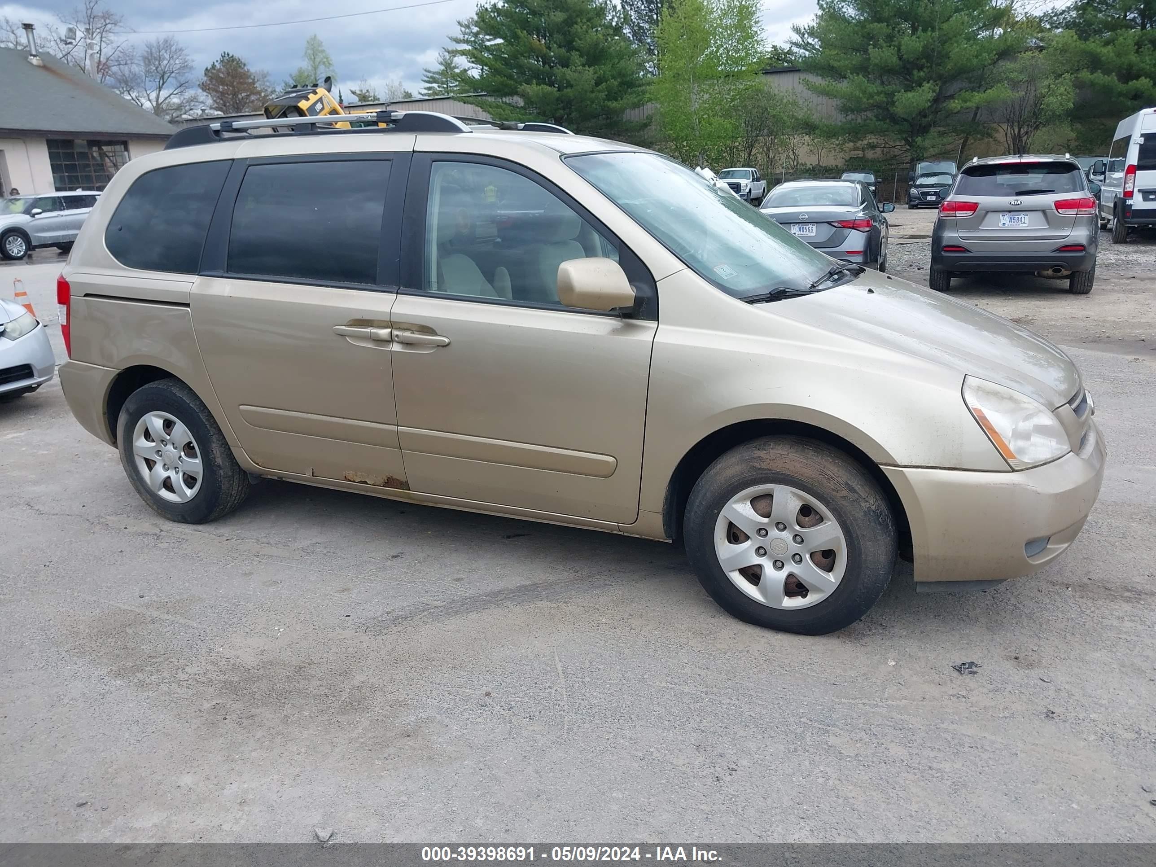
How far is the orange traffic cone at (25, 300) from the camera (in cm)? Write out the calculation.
Edge pixels: (16, 278), (33, 317)
True size ≈ 39.6 cm
Size in the image = √((33 - 16)² + (317 - 278)²) = 43 px
Focal length ≈ 940 px
Distance = focal length · true size / size in the image = 940 · 39.6 / 43 = 865.7 cm
